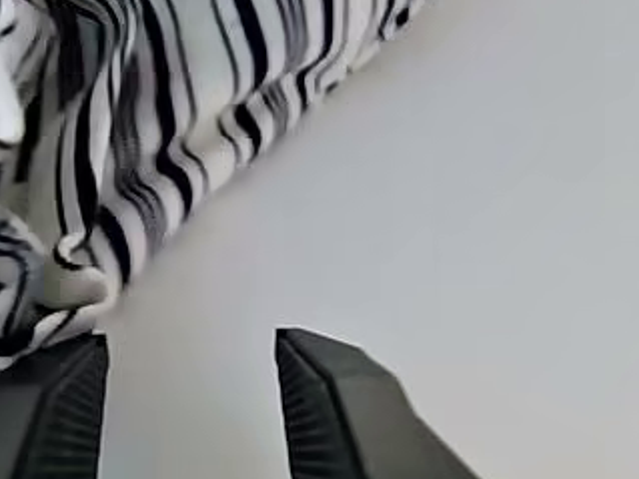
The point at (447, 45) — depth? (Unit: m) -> 0.161m.
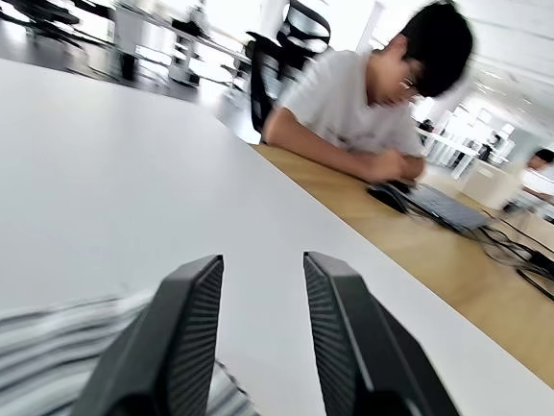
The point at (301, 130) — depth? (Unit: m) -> 0.776m.
